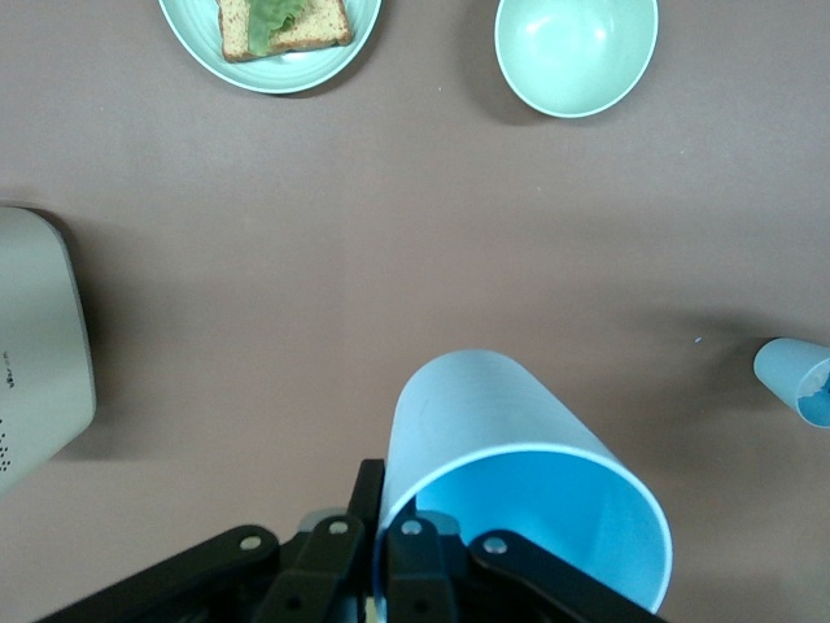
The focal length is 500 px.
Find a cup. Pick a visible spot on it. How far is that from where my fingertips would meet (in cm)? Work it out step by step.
Where the fingertips would meet: pixel (387, 507), depth ≈ 16.4 cm
Cup: pixel (488, 453), depth ≈ 10.7 cm
Forward = object depth - fingertip depth = 10.7 - 16.4 = -5.7 cm
Right of the fingertips ≈ 2.5 cm
Down from the fingertips ≈ -3.3 cm
Straight-line distance = sqrt(forward^2 + right^2 + down^2) = sqrt((-5.7)^2 + 2.5^2 + (-3.3)^2) = 7.0 cm
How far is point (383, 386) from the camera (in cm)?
56.1
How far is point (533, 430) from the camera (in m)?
0.114
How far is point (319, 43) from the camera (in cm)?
44.6
